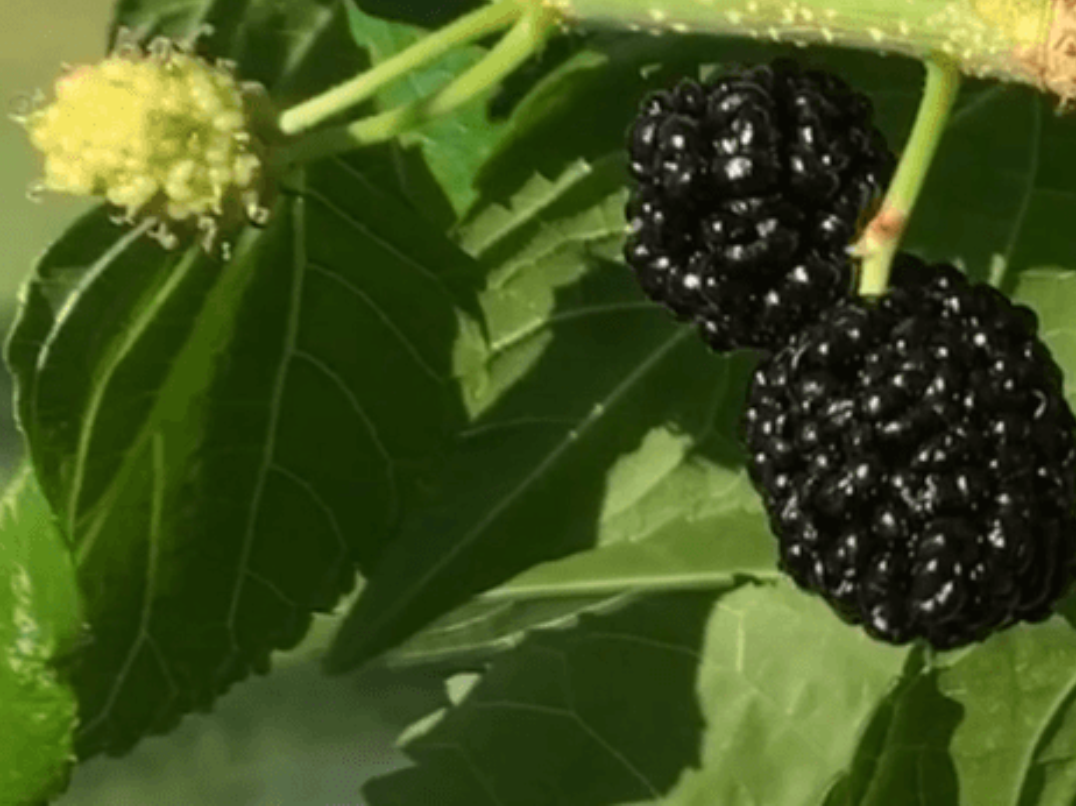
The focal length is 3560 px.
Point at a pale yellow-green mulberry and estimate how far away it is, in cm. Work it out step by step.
Position in the image: (157, 140)
Endpoints: (29, 112), (262, 166)
Span in pixels = sqrt((262 - 29)**2 + (166 - 112)**2) = 239 px
Real span ~ 1.2 cm
Depth = focal length * real span / span in pixels = 3560 * 1.2 / 239 = 17.9 cm
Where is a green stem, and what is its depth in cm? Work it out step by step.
Position in the image: (432, 108)
Endpoints: (280, 171), (555, 22)
Span in pixels = sqrt((555 - 280)**2 + (171 - 22)**2) = 313 px
Real span ~ 1.7 cm
Depth = focal length * real span / span in pixels = 3560 * 1.7 / 313 = 19.3 cm
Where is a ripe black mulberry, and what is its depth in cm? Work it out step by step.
Position in the image: (921, 460)
Endpoints: (865, 301), (981, 637)
Span in pixels = sqrt((981 - 865)**2 + (637 - 301)**2) = 355 px
Real span ~ 1.8 cm
Depth = focal length * real span / span in pixels = 3560 * 1.8 / 355 = 18.1 cm
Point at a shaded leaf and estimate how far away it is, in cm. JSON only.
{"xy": [234, 371], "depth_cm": 23.3}
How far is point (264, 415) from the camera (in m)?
0.234
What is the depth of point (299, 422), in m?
0.235
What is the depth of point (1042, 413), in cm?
18.5
